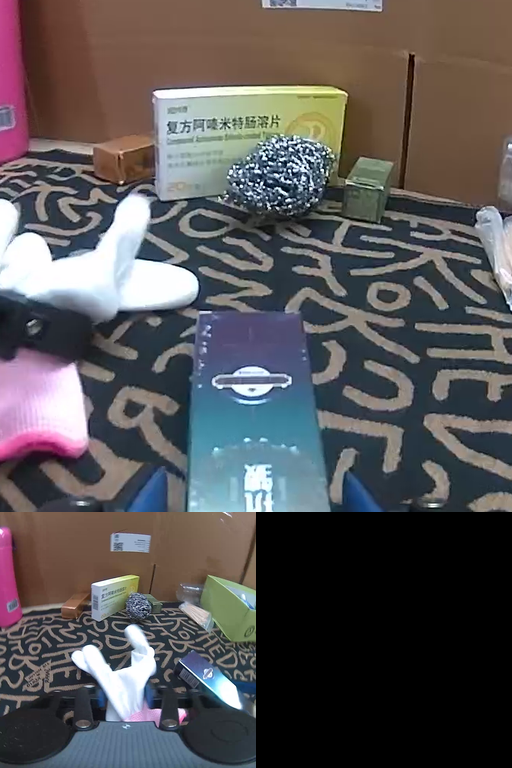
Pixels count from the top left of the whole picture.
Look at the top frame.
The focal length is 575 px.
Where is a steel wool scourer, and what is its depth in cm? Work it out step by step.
Pixel: (281, 174)
Opposite edges: (230, 166), (324, 189)
Size in the image = √((324 − 230)² + (189 − 166)²) = 97 px
Physical size ≈ 5.2 cm
Depth = focal length × physical size / size in the image = 575 × 5.2 / 97 = 30.8 cm
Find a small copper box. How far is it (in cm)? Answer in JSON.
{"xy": [122, 158], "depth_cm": 35.2}
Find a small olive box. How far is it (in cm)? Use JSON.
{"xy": [368, 188], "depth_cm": 30.8}
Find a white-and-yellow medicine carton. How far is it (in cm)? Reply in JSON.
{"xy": [246, 137], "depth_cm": 33.0}
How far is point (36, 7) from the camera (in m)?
0.391
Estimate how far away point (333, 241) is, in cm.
30.2
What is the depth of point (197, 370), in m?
0.188
